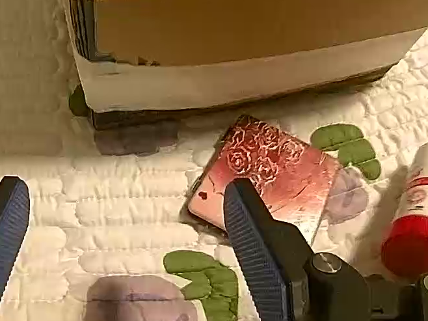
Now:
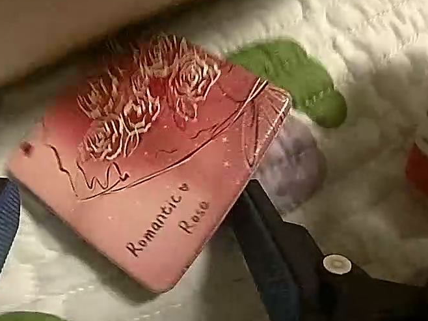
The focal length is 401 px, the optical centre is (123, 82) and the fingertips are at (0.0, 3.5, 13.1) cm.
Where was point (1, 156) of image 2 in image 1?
[186, 156]
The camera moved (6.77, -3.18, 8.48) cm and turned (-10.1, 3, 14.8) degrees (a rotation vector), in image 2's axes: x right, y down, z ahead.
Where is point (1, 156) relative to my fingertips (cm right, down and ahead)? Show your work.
Same point in image 1: (186, 156)
Lens distortion: small
Corrected for the turn = (186, 156) rotated by (10.1, -3, -14.8) degrees = (172, 70)
Shift in x = 172 - 1 = 171 px
Pixels from centre = 172 - 123 = 49 px
Depth = (focal length * move right - pixels from centre * move ahead) / shift = (401 * 6.77 - 49 * 8.48) / 171 = (2714.77 - 415.52) / 171 = 2299.25 / 171 = 13.4 cm
Right of the camera: about -4.3 cm
Down from the camera: about 2.6 cm
Offset = (right, down, depth) - fingertips = (-4.3, 2.6, 13.4) - (0.0, 3.5, 13.1) = (-4.3, -0.9, 0.3) cm
Would closing now pinch that exact spot? maybe
